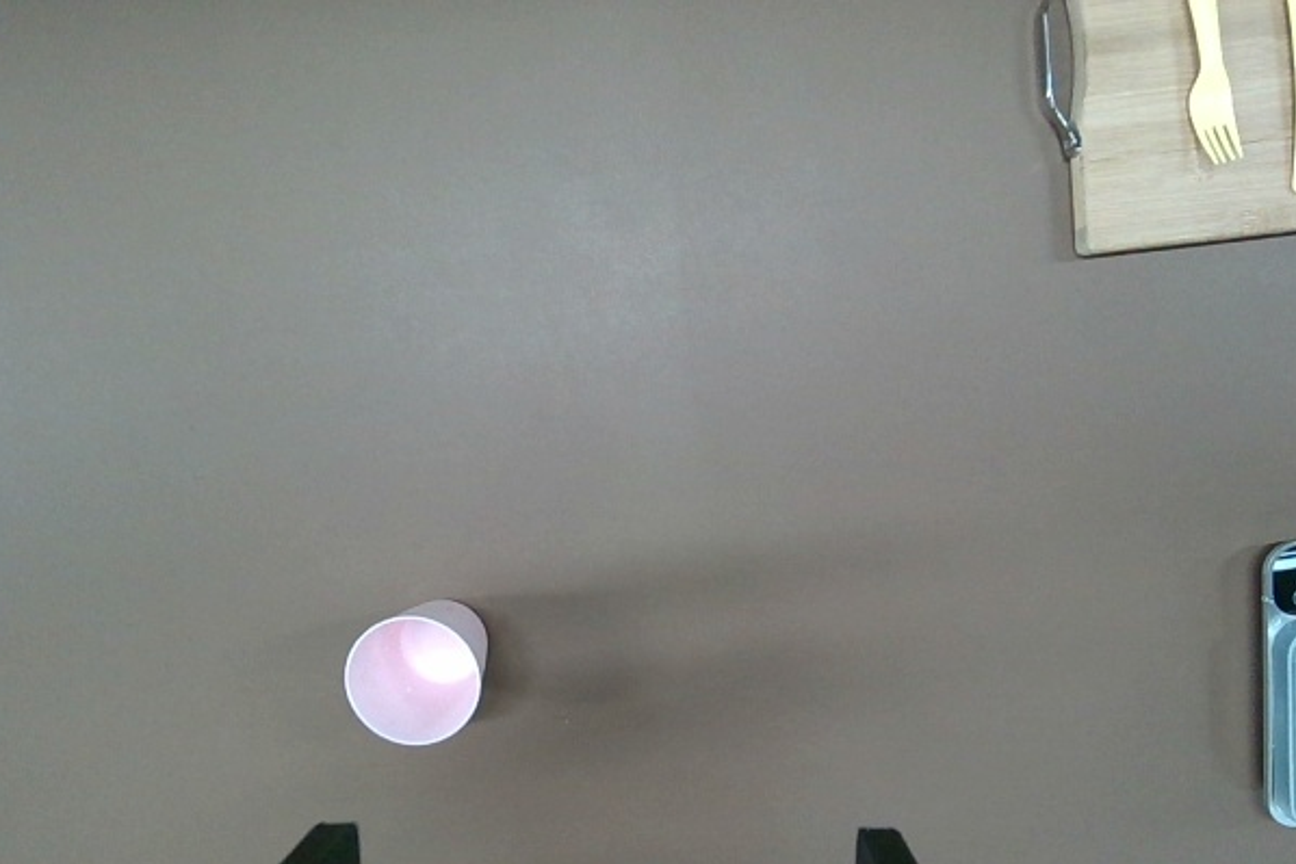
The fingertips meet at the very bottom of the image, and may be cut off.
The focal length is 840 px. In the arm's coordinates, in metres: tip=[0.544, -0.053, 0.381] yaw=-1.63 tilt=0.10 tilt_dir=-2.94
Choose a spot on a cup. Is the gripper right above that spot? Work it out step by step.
Cup: pixel (415, 670)
Where the gripper would land: (634, 517)
Gap right in the picture ≈ -0.145 m
Gap up in the picture ≈ -0.095 m
Picture right, in the arm's axes = (cos(yaw), sin(yaw)) = (cos(-1.63), sin(-1.63)) = (-0.059, -0.998)
Picture up, in the arm's axes = (-sin(yaw), cos(yaw)) = (0.998, -0.059)
Move = gap right * picture right + gap up * picture up = -0.145 * (-0.059, -0.998) + (-0.095) * (0.998, -0.059) = (-0.086, 0.150) m
Target = tip + move = (0.544, -0.053) + (-0.086, 0.150) = (0.458, 0.097) m
Length of the move = sqrt((-0.086)^2 + 0.150^2) = 0.173 m
Lined up (within 0.02 m)? 0.173 >= 0.02, so no
